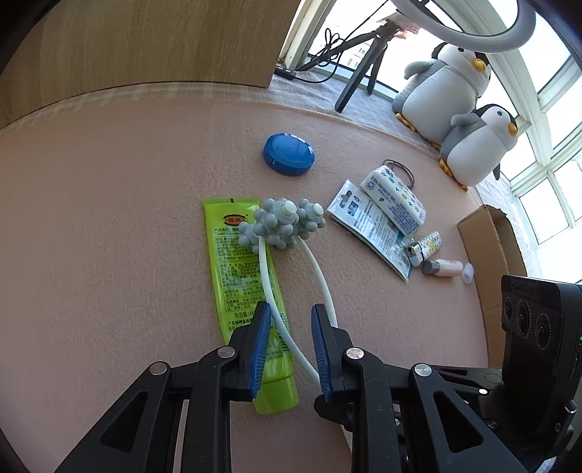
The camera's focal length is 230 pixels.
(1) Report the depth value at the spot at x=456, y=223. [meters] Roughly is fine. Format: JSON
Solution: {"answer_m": 0.30}
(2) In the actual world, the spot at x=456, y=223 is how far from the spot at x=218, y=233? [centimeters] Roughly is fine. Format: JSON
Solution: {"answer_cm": 35}
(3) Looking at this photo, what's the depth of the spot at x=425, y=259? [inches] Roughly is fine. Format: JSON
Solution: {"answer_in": 8}
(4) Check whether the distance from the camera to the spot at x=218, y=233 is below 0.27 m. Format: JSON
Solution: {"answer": true}
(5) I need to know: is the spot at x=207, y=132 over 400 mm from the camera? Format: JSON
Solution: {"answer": false}
